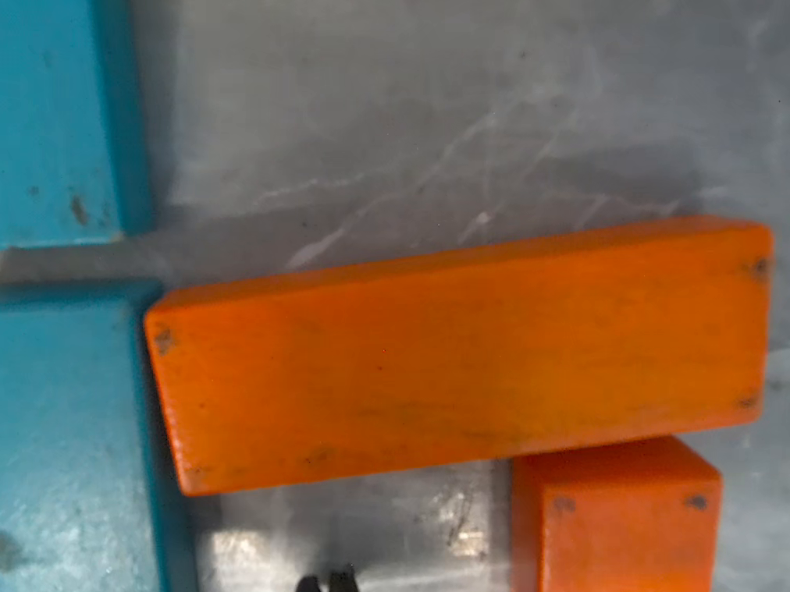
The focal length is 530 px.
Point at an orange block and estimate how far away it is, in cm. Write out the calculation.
Location: (587, 338)
Opposite edges: (162, 400), (766, 313)
Size in pixels = √((766 − 162)² + (400 − 313)²) = 610 px
Physical size ≈ 8.9 cm
Depth = focal length × physical size ÷ size in pixels = 530 × 8.9 ÷ 610 = 7.7 cm
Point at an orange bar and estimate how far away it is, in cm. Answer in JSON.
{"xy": [613, 509], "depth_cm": 8.4}
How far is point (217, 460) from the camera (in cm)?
8.2
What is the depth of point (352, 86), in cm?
8.3
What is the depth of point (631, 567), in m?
0.086
